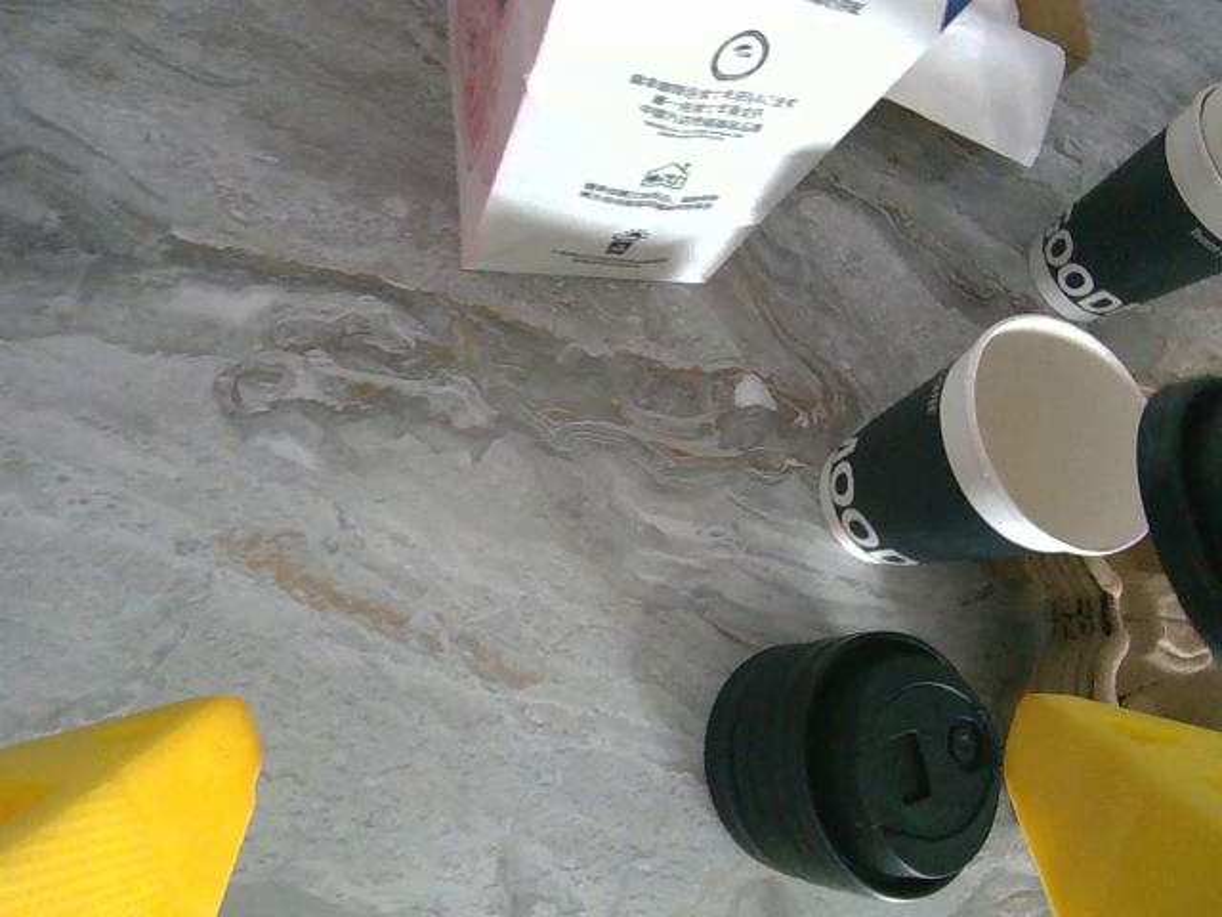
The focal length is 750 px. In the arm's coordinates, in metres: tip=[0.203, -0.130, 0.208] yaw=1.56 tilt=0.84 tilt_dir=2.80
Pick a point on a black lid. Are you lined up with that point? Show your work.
Black lid: at (1180, 421)
Going straight down, the gripper lands at: (444, 726)
Gap right in the picture: about 0.155 m
Gap up in the picture: about 0.073 m
Picture right, in the arm's axes = (cos(yaw), sin(yaw)) = (cos(1.56), sin(1.56)) = (0.011, 1.000)
Picture up, in the arm's axes = (-sin(yaw), cos(yaw)) = (-1.000, 0.011)
Move = gap right * picture right + gap up * picture up = 0.155 * (0.011, 1.000) + 0.073 * (-1.000, 0.011) = (-0.071, 0.156) m
Goal = tip + move = (0.203, -0.130) + (-0.071, 0.156) = (0.132, 0.026) m
Length of the move = sqrt((-0.071)^2 + 0.156^2) = 0.171 m
Lined up (within 0.02 m)? 0.171 >= 0.02, so no
